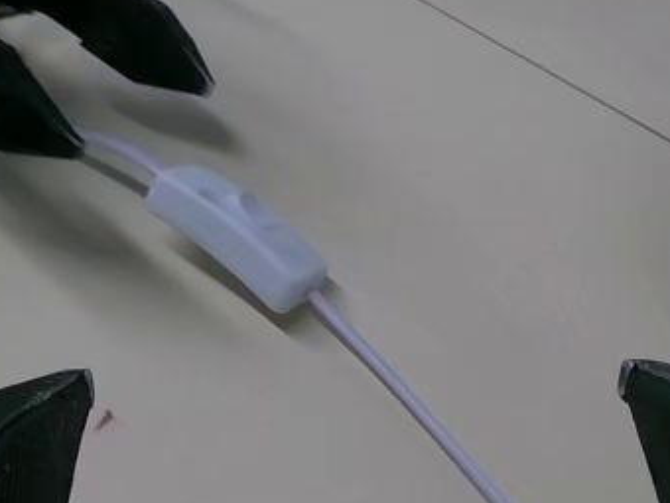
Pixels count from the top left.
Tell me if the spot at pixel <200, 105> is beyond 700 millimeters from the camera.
No.
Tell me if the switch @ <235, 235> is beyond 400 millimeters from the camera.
No.
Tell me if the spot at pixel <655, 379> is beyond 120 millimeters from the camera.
No.
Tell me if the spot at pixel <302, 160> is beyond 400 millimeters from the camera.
No.
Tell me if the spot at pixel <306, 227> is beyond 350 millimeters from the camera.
No.
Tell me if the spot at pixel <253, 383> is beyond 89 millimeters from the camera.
Yes.
